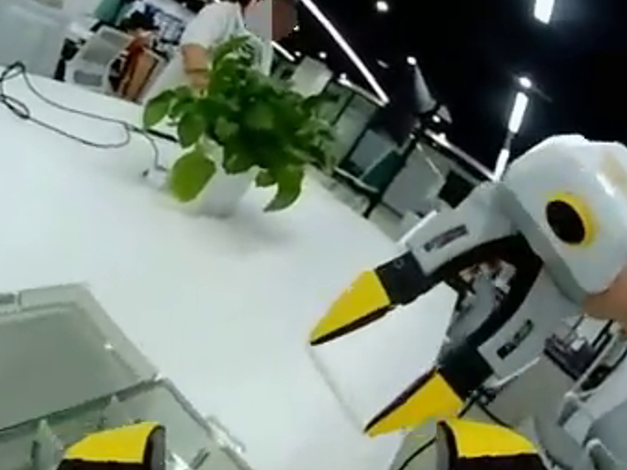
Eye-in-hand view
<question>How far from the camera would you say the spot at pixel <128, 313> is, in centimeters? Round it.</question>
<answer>35</answer>
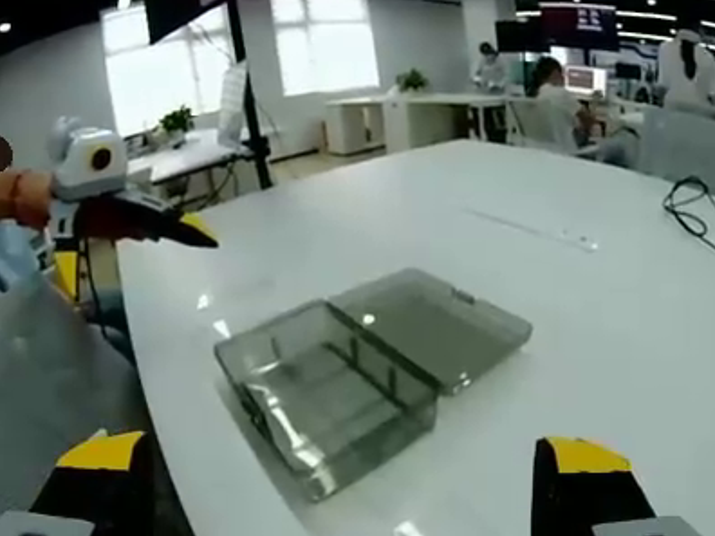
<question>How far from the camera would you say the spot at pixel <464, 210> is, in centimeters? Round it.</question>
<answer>67</answer>
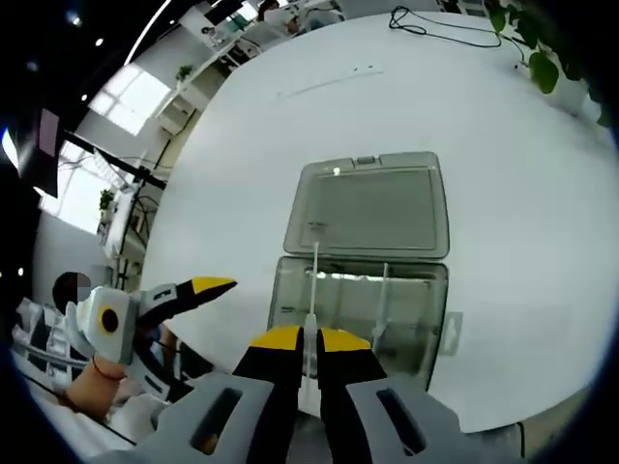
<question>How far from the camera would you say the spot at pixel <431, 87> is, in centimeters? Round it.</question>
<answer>23</answer>
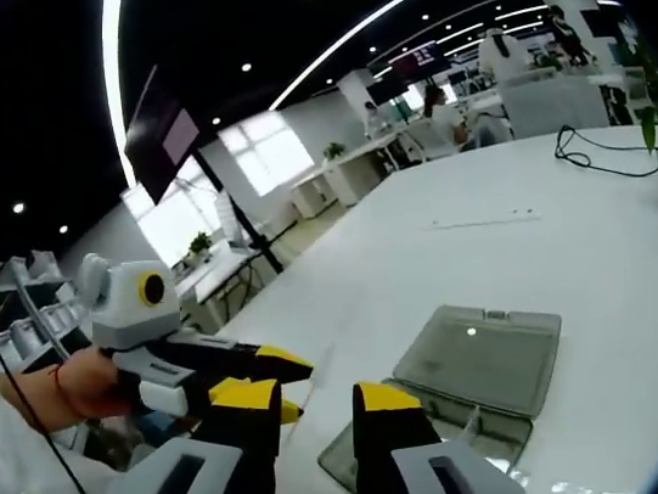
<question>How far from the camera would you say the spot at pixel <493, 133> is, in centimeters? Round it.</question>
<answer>186</answer>
